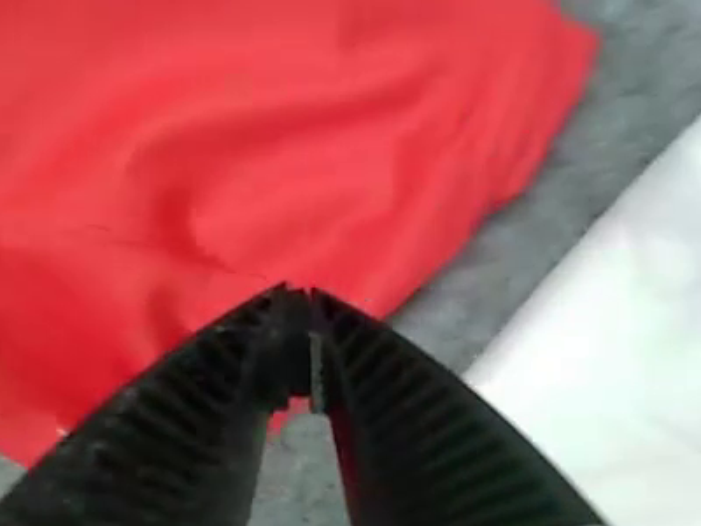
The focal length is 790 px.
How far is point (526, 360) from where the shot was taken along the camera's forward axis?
9.34 inches

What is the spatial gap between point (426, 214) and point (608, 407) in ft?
0.258

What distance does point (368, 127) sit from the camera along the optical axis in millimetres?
233

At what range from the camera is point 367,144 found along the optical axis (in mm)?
235

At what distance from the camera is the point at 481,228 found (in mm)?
248

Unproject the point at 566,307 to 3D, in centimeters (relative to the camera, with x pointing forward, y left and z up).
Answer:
(23.7, -6.4, -1.3)

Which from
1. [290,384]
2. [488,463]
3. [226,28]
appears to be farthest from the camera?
[226,28]

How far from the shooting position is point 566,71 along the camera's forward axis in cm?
23.3

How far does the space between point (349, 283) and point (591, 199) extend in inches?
3.16

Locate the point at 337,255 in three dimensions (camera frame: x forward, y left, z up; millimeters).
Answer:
(247, 4, 2)

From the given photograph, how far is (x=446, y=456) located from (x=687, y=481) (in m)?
0.190

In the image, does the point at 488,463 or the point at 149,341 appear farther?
the point at 149,341

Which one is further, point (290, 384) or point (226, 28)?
point (226, 28)

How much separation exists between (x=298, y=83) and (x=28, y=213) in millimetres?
88

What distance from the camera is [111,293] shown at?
0.239m

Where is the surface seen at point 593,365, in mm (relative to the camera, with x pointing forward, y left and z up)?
(237, -71, -30)

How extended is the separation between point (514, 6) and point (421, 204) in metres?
0.064

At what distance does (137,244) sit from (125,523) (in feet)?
0.526

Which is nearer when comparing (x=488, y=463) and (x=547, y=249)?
(x=488, y=463)

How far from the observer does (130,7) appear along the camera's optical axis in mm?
217

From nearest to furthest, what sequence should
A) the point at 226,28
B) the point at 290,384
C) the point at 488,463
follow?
the point at 488,463, the point at 290,384, the point at 226,28

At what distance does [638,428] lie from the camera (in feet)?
0.804

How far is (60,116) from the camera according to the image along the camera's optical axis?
0.226m
